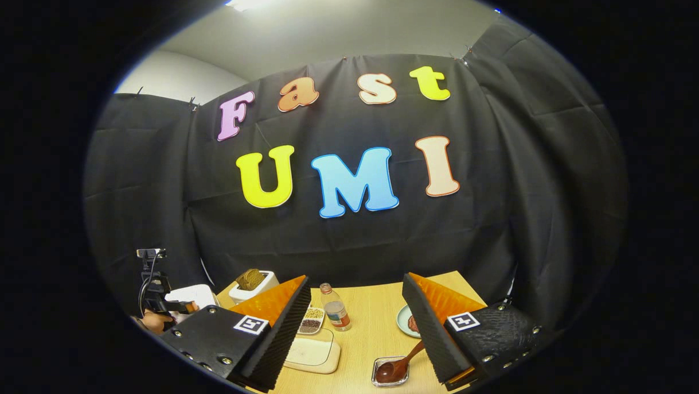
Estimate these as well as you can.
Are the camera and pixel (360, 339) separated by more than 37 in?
No.
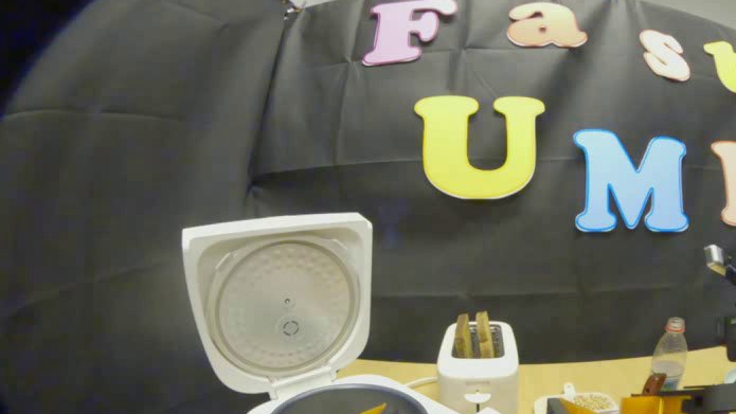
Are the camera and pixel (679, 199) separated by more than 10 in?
Yes.
